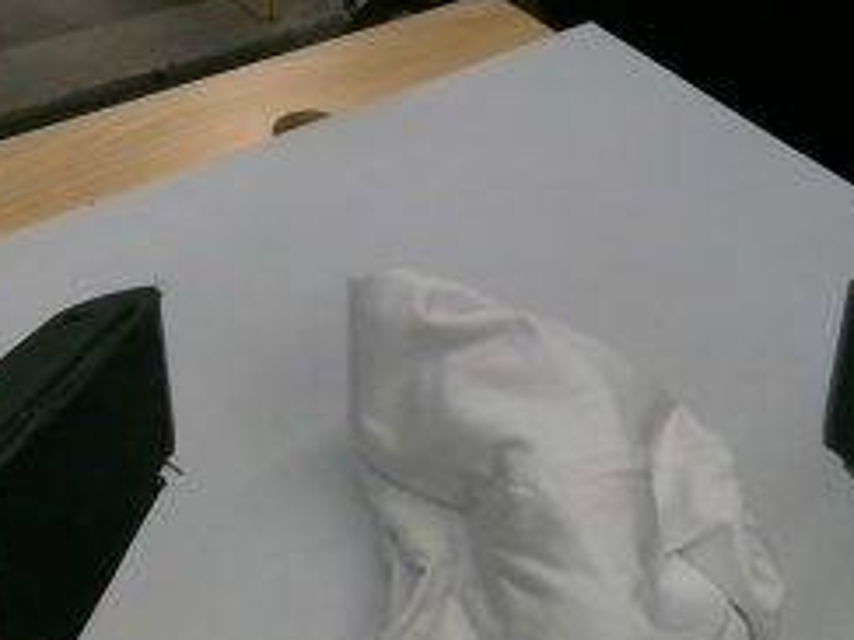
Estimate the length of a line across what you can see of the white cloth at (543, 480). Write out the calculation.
Physical size ≈ 12.6 cm
Endpoints: (365, 480), (736, 480)
Size in the image = 736 − 365 = 371 px
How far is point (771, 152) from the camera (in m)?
0.501
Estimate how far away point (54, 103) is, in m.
1.368
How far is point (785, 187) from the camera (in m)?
0.475
